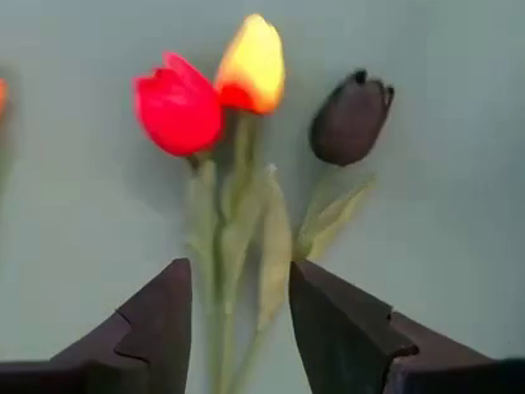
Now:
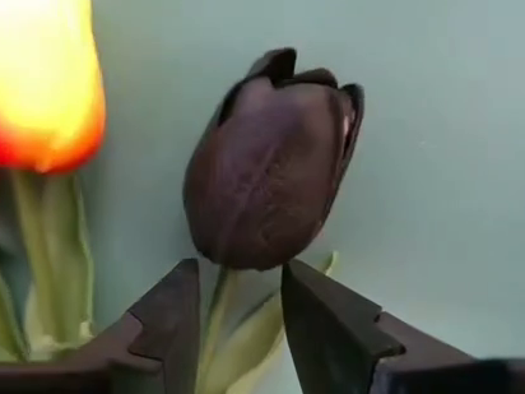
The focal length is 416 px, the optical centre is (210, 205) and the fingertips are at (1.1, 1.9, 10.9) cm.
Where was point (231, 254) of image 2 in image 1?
[330, 157]
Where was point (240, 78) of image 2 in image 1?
[344, 74]
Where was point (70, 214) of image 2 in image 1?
[252, 137]
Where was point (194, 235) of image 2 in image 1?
[313, 148]
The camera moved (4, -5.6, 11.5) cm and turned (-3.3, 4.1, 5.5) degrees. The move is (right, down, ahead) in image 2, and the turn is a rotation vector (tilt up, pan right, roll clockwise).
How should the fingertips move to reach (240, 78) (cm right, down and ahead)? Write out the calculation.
Match in image 1: (344, 74)
Lens distortion: small
Corrected for the turn = (344, 74) rotated by (3.3, -4.1, -5.5) degrees = (300, 39)
Shift in x = 300 - 240 = 60 px
Pixels from centre = 300 - 210 = 90 px
Depth = (focal length * move right - pixels from centre * move ahead) / shift = (416 * 4 - 90 * 11.5) / 60 = (1664 - 1035) / 60 = 629 / 60 = 10.5 cm
Right of the camera = (x - centre x) * depth / focal length = (240 - 210) * 10.5 / 416 = 0.8 cm
Down from the camera = (y - centre y) * depth / focal length = (78 - 205) * 10.5 / 416 = -3.2 cm
From the fingertips = (right, down, depth) - fingertips = (0.8, -3.2, 10.5) - (1.1, 1.9, 10.9) = (-0.3, -5.1, -0.4) cm
Between the fingers? no
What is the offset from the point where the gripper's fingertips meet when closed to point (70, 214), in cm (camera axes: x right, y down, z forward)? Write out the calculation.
Match in image 1: (252, 137)
Lens distortion: small
Corrected for the turn = (252, 137) rotated by (3.3, -4.1, -5.5) degrees = (215, 110)
Shift in x = 215 - 70 = 145 px
Pixels from centre = 215 - 210 = 5 px
Depth = (focal length * move right - pixels from centre * move ahead) / shift = (416 * 4 - 5 * 11.5) / 145 = (1664 - 57.5) / 145 = 1606.5 / 145 = 11.1 cm
Right of the camera = (x - centre x) * depth / focal length = (70 - 210) * 11.1 / 416 = -3.7 cm
Down from the camera = (y - centre y) * depth / focal length = (214 - 205) * 11.1 / 416 = 0.2 cm
From the fingertips = (right, down, depth) - fingertips = (-3.7, 0.2, 11.1) - (1.1, 1.9, 10.9) = (-4.8, -1.7, 0.2) cm
Between the fingers? maybe
